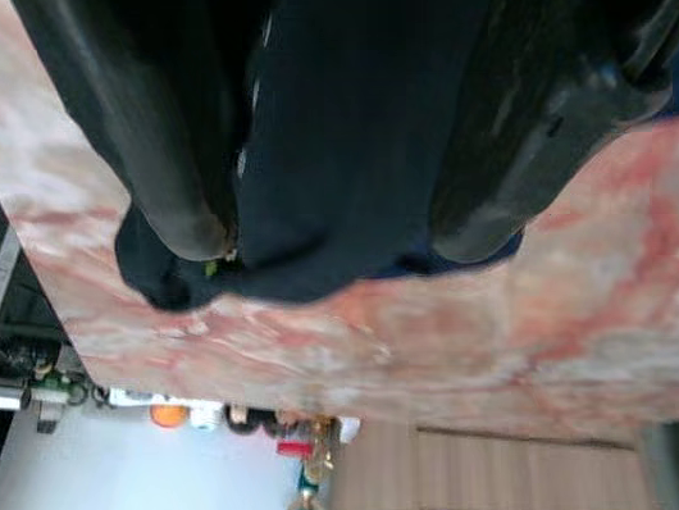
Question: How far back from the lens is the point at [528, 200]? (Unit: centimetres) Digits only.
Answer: 7.3

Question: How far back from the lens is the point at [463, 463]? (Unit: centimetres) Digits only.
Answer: 100.7

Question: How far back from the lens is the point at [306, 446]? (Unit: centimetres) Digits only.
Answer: 131.5

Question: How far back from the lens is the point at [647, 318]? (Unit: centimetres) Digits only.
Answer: 43.6

